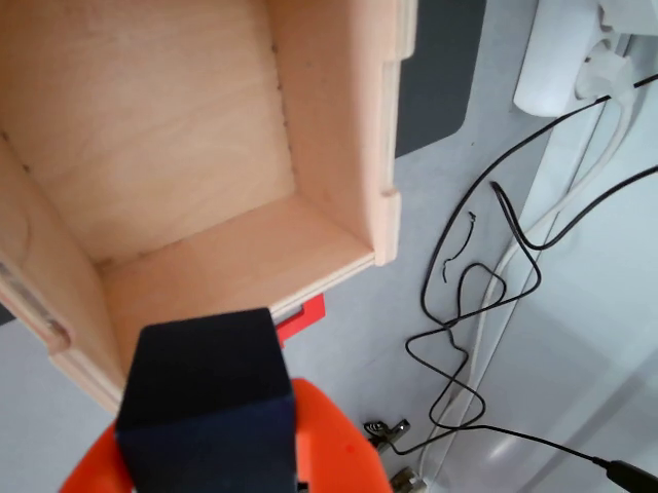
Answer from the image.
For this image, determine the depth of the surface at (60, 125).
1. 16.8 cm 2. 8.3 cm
1

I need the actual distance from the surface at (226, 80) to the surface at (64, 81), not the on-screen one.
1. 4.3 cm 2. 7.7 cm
2

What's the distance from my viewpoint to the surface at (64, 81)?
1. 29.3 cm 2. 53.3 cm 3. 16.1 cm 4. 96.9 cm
3

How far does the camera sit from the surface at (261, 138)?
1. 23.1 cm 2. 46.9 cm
1

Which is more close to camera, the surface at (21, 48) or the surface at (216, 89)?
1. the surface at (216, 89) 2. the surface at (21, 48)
2

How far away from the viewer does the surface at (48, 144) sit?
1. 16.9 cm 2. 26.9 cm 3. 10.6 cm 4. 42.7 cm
1

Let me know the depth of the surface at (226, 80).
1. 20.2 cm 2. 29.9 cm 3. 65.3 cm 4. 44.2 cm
1

